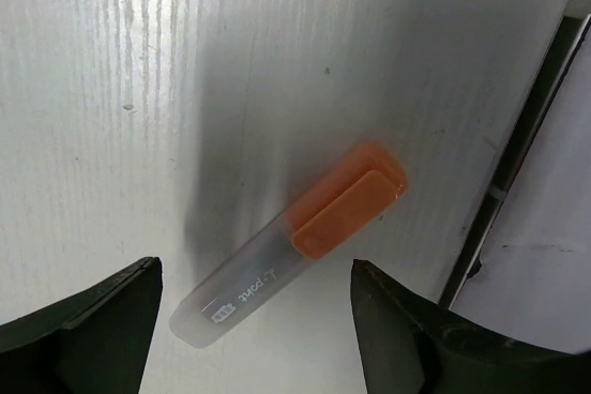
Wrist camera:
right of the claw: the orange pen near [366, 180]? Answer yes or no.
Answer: yes
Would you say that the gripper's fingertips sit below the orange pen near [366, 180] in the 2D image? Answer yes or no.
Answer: yes
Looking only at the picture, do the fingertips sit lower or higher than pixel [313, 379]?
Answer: higher
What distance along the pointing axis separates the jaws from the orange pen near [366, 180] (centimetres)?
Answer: 1.8 cm
